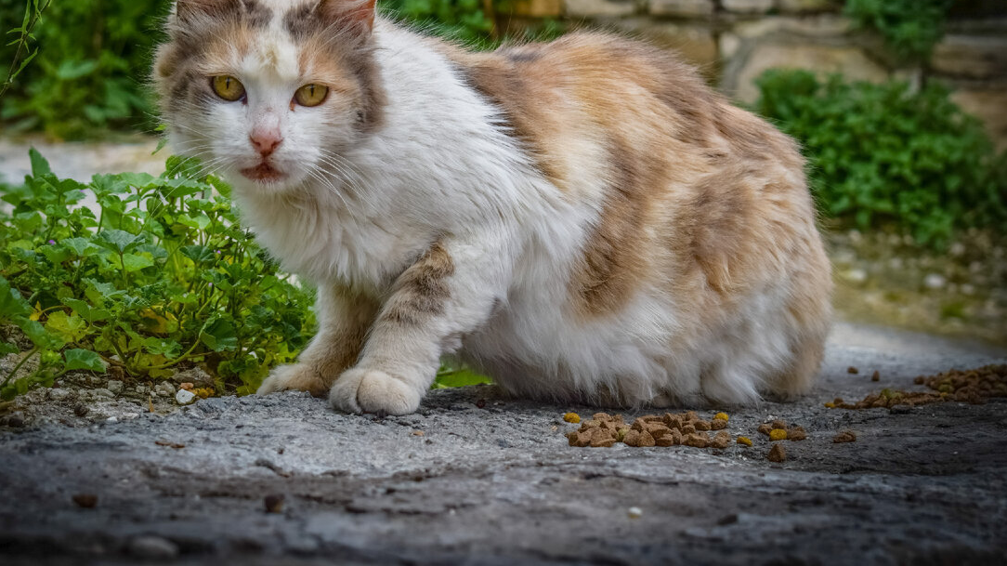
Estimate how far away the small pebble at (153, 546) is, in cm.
152.1
